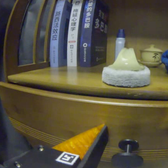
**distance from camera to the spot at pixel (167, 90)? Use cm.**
Depth: 13.5 cm.

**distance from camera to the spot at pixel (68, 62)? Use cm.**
Depth: 39.5 cm.

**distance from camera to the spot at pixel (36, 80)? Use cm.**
Depth: 22.0 cm.

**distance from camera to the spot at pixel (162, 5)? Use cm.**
Depth: 34.5 cm.

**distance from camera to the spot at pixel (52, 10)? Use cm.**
Depth: 33.5 cm.

